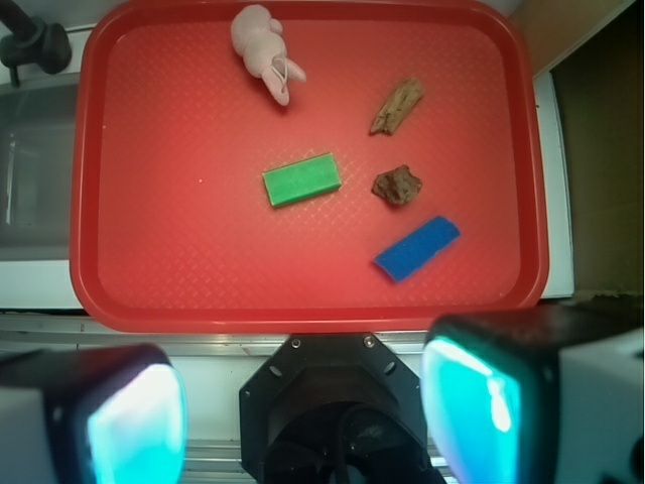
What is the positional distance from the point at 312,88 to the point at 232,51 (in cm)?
8.5

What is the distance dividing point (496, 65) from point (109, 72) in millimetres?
375

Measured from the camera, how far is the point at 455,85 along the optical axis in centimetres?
30.7

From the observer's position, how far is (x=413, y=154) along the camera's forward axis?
30.1 centimetres

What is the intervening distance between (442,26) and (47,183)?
0.415 meters

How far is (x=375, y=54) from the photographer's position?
1.013ft

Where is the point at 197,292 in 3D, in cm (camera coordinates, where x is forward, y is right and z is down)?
(29.1, -9.6, 4.0)

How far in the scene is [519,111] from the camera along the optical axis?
298 mm

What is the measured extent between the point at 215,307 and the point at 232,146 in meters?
0.144

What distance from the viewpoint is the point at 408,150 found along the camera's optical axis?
30.2cm

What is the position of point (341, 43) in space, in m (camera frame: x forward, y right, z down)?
(0.309, 0.033, -0.193)

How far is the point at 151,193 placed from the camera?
0.295 meters

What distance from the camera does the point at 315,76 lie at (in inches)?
12.07

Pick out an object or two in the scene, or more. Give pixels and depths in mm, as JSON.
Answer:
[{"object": "brown rock", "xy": [398, 186], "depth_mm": 275}, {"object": "pink plush bunny", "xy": [264, 45], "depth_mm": 279}, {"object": "blue sponge", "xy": [418, 249], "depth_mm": 289}, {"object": "red tray", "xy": [152, 273], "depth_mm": 291}, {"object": "green block", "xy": [300, 180], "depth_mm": 291}]

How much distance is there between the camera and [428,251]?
0.949 ft
